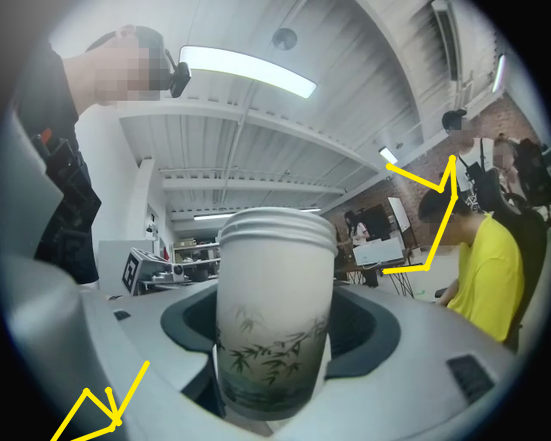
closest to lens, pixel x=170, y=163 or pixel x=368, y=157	Pixel x=170, y=163
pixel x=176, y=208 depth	11ft
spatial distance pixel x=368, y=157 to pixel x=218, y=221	17ft
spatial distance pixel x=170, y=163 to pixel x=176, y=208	6ft
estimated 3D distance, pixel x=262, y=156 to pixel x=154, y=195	7ft
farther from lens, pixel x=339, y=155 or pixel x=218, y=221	Pixel x=218, y=221
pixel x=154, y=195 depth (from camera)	5ft
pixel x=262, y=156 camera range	8ft
